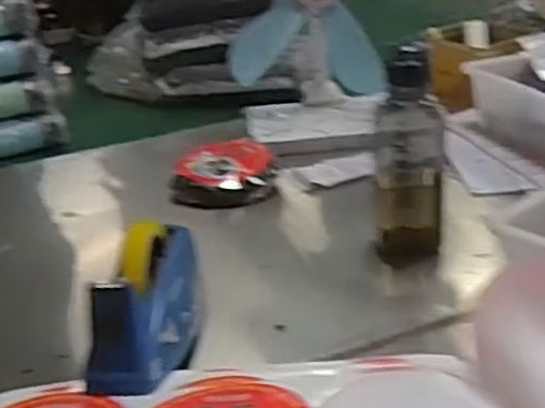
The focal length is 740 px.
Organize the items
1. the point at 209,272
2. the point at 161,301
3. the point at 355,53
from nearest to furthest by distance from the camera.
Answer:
the point at 161,301 < the point at 209,272 < the point at 355,53

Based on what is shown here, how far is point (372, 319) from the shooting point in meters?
0.911

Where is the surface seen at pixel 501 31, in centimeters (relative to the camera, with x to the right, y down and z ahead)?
(48.7, -36.6, 159.7)

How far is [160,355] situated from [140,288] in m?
0.074

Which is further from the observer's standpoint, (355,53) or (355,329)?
(355,53)

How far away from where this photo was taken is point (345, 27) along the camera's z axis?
1370 millimetres

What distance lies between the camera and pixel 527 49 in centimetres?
137.6

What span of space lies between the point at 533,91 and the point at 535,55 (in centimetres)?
21.2

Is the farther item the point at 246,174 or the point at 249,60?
the point at 249,60

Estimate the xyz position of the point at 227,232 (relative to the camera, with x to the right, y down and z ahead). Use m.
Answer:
(-0.066, 0.042, 1.084)

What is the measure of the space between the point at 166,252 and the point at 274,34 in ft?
2.113

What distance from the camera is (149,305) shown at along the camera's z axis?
0.694 meters

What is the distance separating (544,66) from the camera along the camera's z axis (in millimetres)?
1319

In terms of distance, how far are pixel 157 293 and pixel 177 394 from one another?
0.109 metres

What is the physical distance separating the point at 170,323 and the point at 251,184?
17.61 inches

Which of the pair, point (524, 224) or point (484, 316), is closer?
point (484, 316)

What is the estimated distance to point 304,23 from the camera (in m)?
1.366

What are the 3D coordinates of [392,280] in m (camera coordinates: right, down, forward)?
(0.150, 0.096, 0.922)

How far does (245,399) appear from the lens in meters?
0.606

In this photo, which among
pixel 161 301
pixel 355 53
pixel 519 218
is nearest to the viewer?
pixel 161 301

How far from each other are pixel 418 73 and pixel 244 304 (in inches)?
14.81

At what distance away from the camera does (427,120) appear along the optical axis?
91.1cm

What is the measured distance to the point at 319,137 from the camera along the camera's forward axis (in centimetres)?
132.4
